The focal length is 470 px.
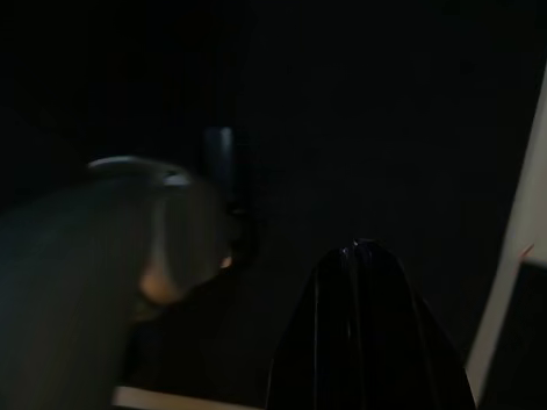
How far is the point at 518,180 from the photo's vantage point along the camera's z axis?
581mm

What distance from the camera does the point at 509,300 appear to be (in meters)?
0.604

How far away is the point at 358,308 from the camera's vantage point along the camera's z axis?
0.263 feet

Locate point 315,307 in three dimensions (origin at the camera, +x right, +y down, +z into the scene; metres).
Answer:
(0.007, 0.018, 0.084)

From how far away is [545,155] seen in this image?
57.5 centimetres

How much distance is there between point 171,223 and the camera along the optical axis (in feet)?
0.878

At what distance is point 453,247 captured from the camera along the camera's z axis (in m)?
0.597

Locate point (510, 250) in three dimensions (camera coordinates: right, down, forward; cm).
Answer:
(30.9, 5.9, 59.6)

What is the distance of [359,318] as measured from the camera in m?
0.078

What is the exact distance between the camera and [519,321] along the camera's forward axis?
1.995 feet

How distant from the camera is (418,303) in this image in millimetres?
80
